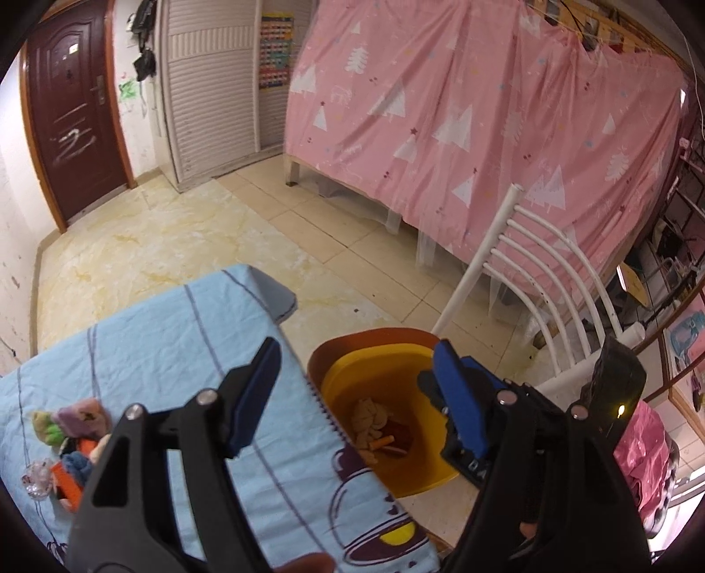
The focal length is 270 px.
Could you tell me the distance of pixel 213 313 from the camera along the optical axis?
0.902ft

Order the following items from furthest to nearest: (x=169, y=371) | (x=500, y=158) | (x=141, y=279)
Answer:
(x=141, y=279), (x=500, y=158), (x=169, y=371)

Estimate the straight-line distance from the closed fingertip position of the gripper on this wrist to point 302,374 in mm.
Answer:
143

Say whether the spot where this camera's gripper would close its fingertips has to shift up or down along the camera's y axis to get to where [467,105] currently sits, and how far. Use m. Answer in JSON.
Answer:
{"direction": "up", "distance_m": 0.798}

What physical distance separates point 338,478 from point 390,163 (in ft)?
4.355

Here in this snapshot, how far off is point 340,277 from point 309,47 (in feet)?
4.599

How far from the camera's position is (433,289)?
1.370 metres

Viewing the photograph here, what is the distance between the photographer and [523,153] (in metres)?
0.949

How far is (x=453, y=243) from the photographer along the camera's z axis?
48.21 inches

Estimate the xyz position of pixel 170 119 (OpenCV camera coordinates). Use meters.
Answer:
(-1.249, -1.071, 1.264)

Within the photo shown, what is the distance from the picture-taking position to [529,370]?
1097mm

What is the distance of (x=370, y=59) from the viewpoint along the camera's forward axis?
1.055 meters

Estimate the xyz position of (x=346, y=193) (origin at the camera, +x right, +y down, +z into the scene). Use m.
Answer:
(-0.066, -0.578, 1.789)

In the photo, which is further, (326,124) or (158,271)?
(326,124)

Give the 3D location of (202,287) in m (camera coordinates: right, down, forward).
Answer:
(-0.190, 0.011, 0.295)

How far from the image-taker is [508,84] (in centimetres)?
78.1

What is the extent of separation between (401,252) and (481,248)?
1.014 meters

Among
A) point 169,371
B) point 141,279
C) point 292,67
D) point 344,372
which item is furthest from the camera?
point 292,67

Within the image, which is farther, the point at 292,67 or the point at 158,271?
the point at 292,67

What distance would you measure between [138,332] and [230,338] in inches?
4.93

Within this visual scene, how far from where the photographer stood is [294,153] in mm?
1628

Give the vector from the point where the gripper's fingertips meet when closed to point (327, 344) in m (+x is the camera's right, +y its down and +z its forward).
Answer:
(-0.071, 0.125, 0.510)

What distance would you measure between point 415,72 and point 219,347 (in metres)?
1.343

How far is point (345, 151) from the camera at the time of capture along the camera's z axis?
1.397 metres

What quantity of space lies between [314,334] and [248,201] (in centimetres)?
109.5

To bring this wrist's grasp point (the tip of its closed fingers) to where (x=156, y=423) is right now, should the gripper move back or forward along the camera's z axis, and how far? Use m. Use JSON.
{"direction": "back", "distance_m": 0.071}

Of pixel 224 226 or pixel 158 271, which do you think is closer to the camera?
pixel 158 271
